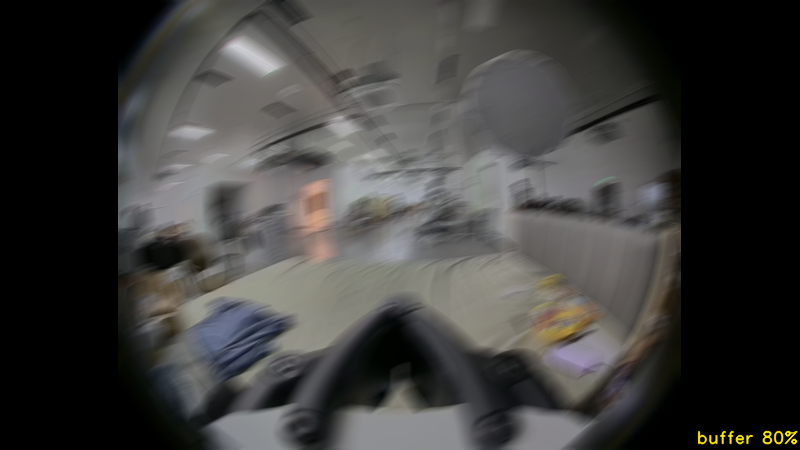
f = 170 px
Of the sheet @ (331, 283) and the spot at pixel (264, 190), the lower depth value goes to the sheet @ (331, 283).
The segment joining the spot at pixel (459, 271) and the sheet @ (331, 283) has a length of 0.77 m.
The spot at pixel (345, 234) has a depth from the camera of 5.62 m.
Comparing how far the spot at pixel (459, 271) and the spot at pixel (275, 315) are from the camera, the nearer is the spot at pixel (275, 315).
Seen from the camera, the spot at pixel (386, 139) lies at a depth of 8.50 m.
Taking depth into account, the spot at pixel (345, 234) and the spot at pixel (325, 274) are 4.83 m apart.
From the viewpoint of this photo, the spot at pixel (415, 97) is 5.25 m away.
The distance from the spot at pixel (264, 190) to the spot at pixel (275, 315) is 8.19 m.
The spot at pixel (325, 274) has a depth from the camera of 1.00 m.
